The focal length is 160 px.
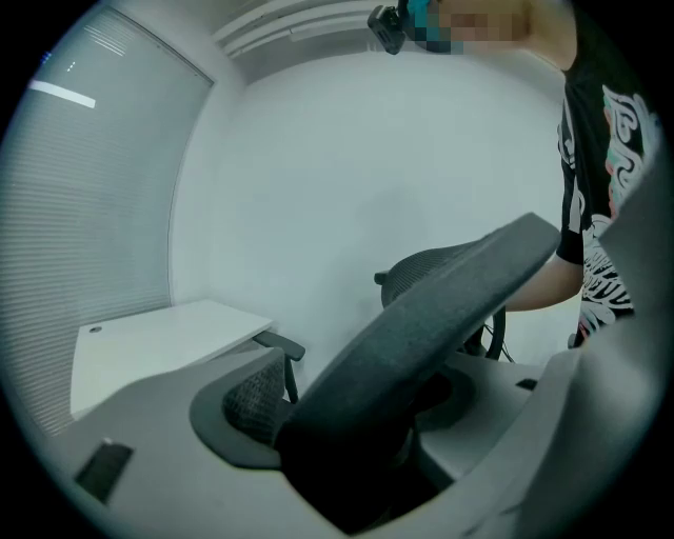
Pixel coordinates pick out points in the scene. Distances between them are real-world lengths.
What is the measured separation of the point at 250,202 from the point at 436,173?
3.216 ft

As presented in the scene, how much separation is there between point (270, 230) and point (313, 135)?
22.58 inches

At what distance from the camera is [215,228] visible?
888mm

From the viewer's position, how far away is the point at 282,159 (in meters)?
0.76

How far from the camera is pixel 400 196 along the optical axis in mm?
637

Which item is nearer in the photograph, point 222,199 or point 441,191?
point 441,191

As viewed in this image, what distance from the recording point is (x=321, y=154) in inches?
27.74

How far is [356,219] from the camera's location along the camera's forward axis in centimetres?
68.7

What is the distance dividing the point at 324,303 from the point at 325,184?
22.51 inches

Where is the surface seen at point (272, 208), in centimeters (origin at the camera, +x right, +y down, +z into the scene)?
(-33.9, -32.1, 78.1)

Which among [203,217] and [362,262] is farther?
[203,217]

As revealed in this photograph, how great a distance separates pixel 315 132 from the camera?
0.70 m

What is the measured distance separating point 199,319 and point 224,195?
0.77 metres

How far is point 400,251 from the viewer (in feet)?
2.14

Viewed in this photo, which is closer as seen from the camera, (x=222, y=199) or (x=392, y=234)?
(x=392, y=234)

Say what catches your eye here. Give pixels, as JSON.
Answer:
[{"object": "desk", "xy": [158, 337]}]

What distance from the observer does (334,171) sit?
696 mm

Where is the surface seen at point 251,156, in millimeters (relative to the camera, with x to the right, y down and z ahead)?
(-532, -711, 803)
